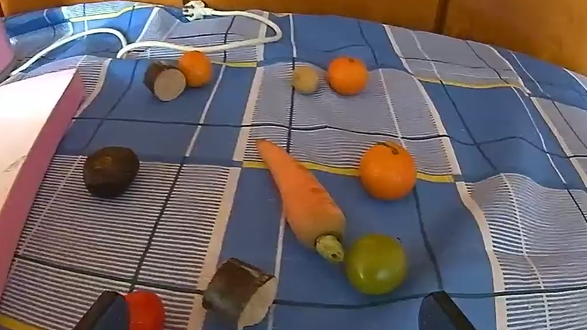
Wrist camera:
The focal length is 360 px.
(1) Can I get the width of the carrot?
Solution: about 2.7 centimeters
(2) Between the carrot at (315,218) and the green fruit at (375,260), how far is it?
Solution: about 4.1 centimeters
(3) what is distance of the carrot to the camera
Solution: about 19.3 centimeters
